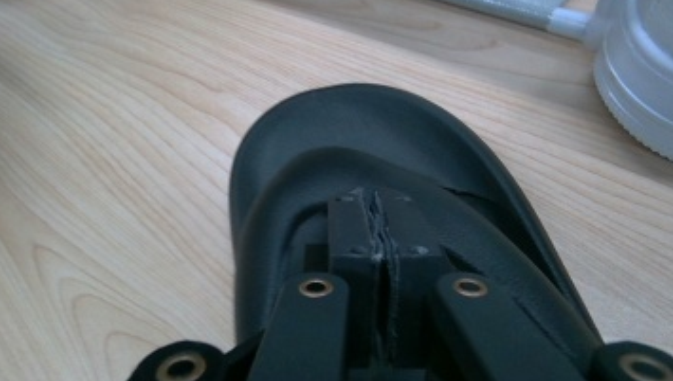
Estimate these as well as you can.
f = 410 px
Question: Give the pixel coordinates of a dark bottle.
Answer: I can't tell, because I don't see any dark bottle.

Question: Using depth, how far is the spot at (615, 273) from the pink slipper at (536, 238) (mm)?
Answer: I'd need a view that shows the pink slipper, and this one doesn't.

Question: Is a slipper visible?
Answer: yes

